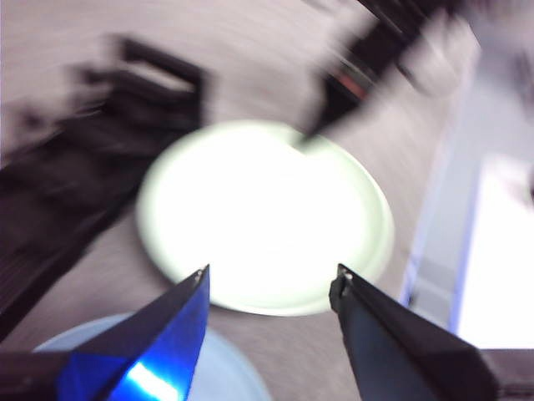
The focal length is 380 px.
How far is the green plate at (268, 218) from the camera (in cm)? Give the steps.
Actual size ≈ 25.8 cm
Edge pixels: (138, 198), (394, 238)
Size in the image = √((394 − 138)² + (238 − 198)²) = 259 px
Distance = focal length × actual size ÷ size in the image = 380 × 25.8 ÷ 259 = 37.9 cm
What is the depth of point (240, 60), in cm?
54.7
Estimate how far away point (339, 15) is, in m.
0.683
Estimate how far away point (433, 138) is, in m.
0.502
